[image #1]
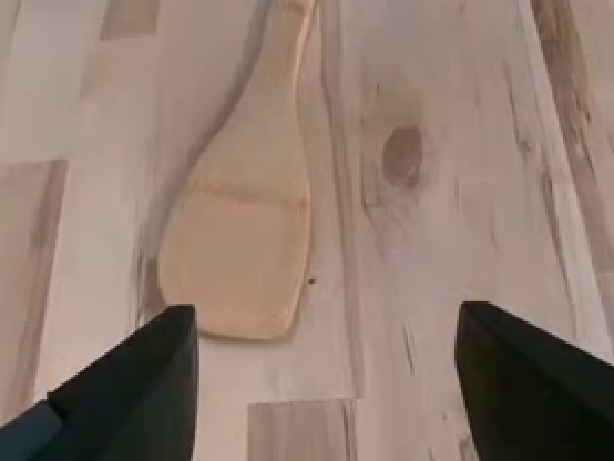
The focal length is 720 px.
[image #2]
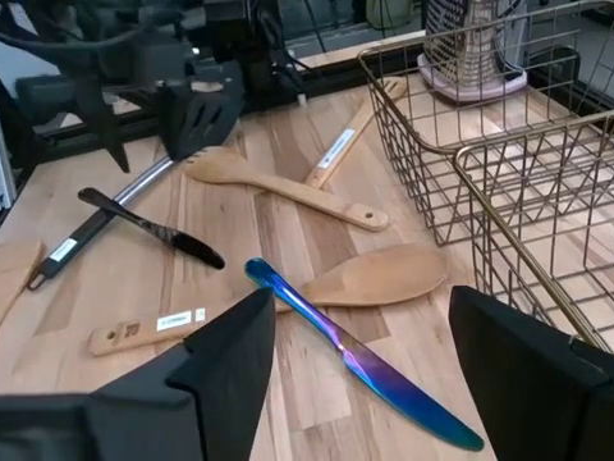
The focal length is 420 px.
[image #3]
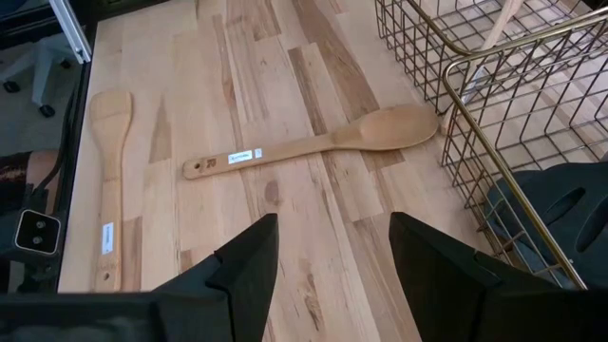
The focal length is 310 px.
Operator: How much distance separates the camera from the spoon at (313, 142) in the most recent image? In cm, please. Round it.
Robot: 37 cm
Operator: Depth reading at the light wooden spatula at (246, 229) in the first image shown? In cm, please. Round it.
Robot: 30 cm
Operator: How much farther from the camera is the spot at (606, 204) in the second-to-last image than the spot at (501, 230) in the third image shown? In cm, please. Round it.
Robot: 10 cm
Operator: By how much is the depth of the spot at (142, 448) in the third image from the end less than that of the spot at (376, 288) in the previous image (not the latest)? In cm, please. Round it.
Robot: 26 cm
